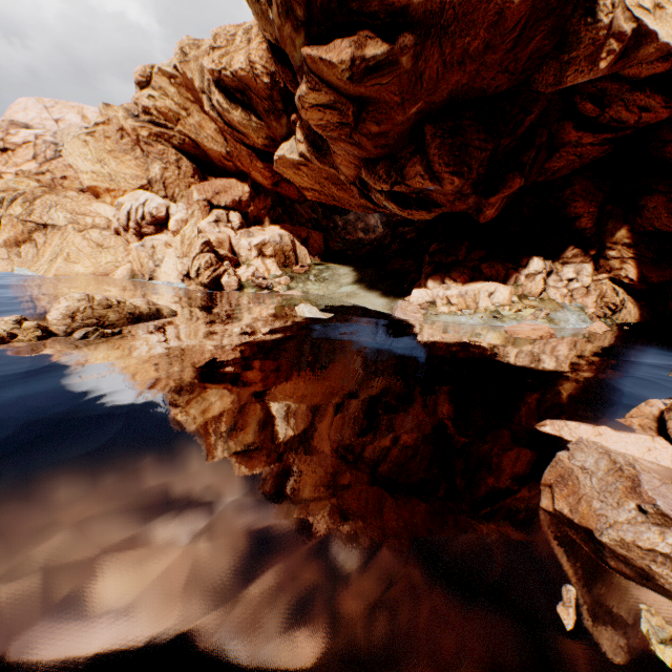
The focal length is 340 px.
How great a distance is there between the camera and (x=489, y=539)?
337 inches

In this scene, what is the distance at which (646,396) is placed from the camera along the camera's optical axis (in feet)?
58.9

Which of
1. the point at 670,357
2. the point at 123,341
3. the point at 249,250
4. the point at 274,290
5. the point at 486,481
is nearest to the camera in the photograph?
the point at 486,481

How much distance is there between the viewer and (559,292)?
3781 cm

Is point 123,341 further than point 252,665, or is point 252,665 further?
point 123,341

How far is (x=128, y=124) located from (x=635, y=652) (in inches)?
2969

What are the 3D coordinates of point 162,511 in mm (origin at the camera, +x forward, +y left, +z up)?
(8898, 4602, -4658)

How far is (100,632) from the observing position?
20.2 feet

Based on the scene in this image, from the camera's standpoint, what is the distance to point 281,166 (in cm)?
4500

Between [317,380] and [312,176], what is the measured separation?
35.5 meters

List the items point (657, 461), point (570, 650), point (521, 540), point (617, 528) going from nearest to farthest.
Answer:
point (570, 650) → point (617, 528) → point (521, 540) → point (657, 461)

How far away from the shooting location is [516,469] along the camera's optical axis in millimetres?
11367

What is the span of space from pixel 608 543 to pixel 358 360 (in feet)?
48.9

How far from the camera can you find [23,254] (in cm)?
5497

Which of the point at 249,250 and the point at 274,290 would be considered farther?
the point at 249,250

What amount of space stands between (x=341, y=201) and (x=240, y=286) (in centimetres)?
1849

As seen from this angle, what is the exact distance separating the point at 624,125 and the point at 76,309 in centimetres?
4659

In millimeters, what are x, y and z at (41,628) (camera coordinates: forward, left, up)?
(6176, 5413, -5375)

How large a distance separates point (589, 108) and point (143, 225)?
60051mm

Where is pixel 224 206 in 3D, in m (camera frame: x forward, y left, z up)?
(52.72, 17.55, 20.35)

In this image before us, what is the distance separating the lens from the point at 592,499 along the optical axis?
836cm

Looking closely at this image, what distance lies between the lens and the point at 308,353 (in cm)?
2211

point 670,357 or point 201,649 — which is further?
point 670,357
